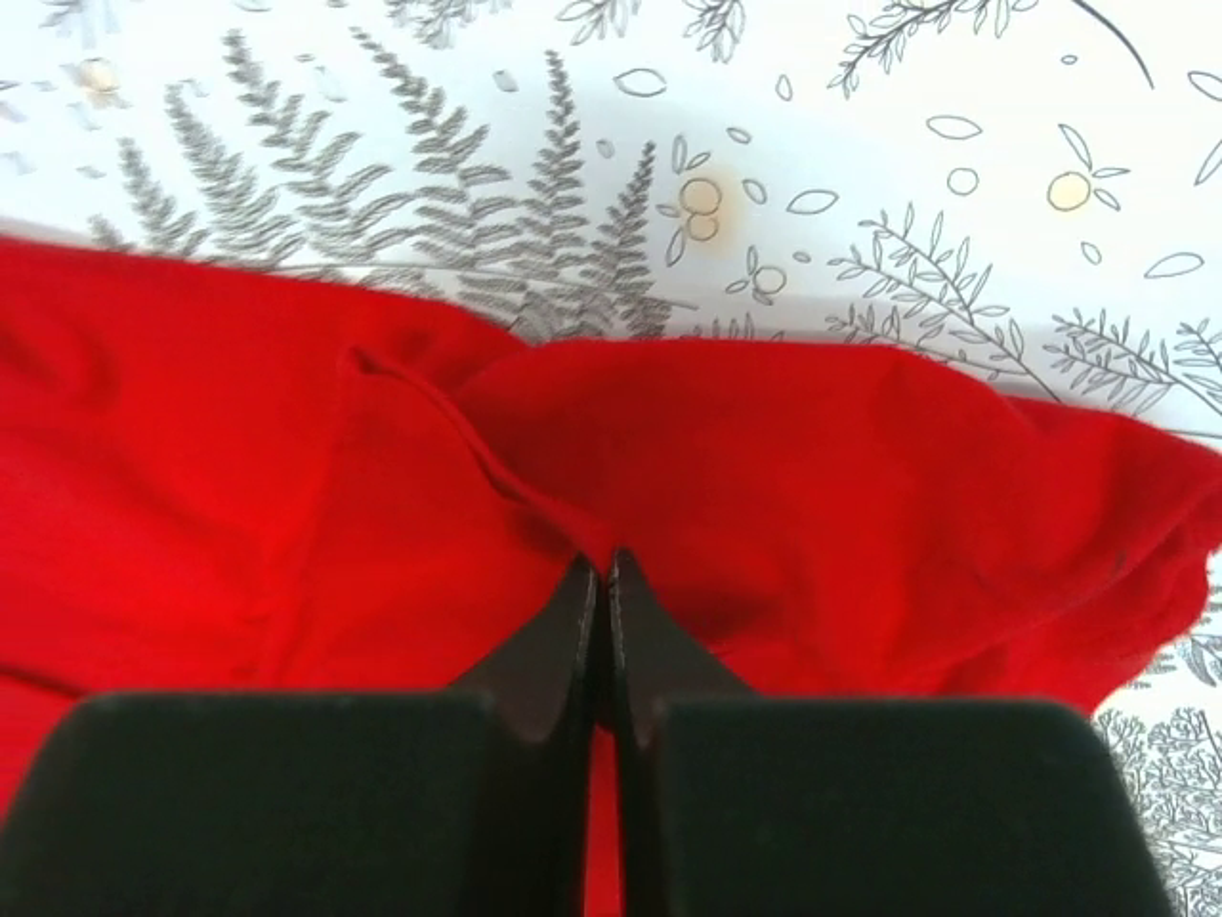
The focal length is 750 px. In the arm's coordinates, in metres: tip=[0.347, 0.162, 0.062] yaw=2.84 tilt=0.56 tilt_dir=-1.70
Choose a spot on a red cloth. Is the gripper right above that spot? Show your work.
Red cloth: pixel (273, 482)
Where the gripper would land: (616, 521)
Error right in the image: about -0.089 m
Error up in the image: about 0.001 m
Image right, in the arm's axes = (cos(yaw), sin(yaw)) = (cos(2.84), sin(2.84)) = (-0.955, 0.297)
Image up, in the arm's axes = (-sin(yaw), cos(yaw)) = (-0.297, -0.955)
Move = error right * image right + error up * image up = -0.089 * (-0.955, 0.297) + 0.001 * (-0.297, -0.955) = (0.085, -0.027) m
Target = tip + move = (0.347, 0.162) + (0.085, -0.027) = (0.432, 0.135) m
Distance to move = sqrt(0.085^2 + (-0.027)^2) = 0.089 m
Lined up (within 0.02 m)? 0.089 >= 0.02, so no
